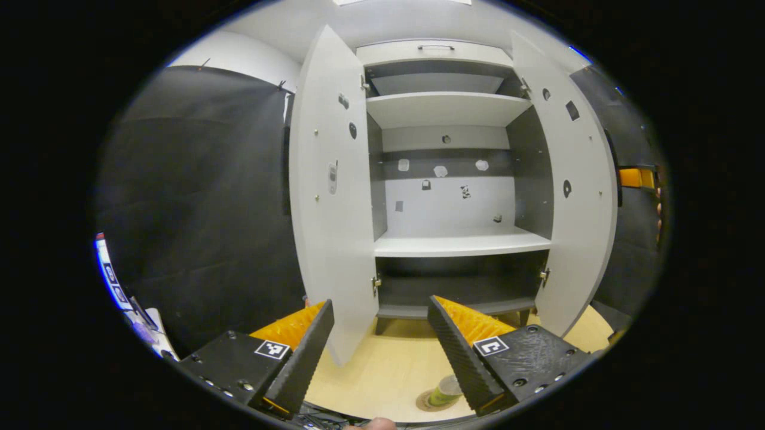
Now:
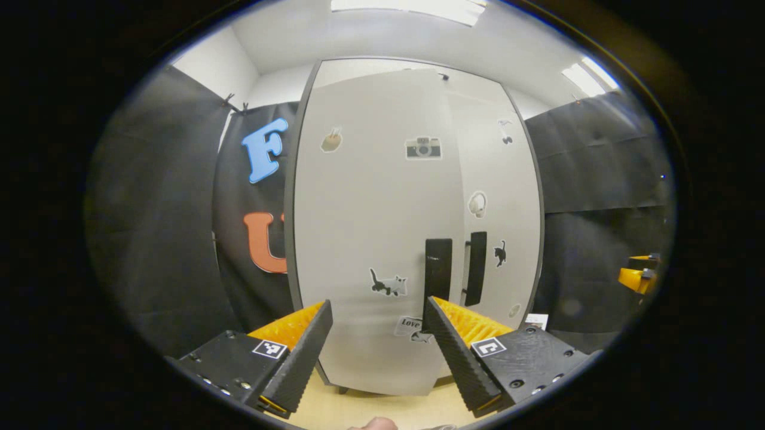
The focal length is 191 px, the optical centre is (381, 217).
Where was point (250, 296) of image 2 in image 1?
hidden
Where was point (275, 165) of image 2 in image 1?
hidden
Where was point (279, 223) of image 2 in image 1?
hidden
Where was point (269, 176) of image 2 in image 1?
hidden
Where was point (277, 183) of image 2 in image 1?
hidden
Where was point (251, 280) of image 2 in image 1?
hidden
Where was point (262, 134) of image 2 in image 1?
hidden
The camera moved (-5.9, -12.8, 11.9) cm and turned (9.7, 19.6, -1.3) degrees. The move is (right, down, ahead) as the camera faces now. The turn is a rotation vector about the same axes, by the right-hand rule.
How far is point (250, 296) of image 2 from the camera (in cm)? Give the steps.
Match in image 1: hidden, so can't triangulate
Estimated depth ≈ 71.8 cm
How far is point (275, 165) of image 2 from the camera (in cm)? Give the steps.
Match in image 1: hidden, so can't triangulate
Estimated depth ≈ 77.7 cm
